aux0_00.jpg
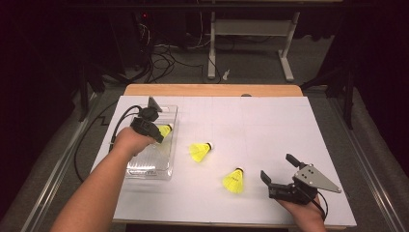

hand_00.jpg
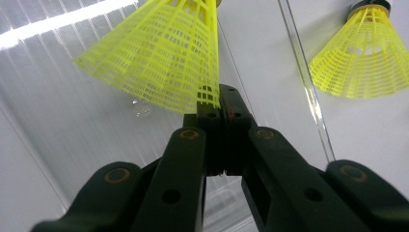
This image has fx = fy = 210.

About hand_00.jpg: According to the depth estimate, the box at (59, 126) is 5.5 in from the camera.
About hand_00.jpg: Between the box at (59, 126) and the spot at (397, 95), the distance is 11.6 in.
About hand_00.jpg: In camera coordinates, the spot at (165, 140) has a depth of 6.2 in.
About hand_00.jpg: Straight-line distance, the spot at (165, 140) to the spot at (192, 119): 2.6 in.
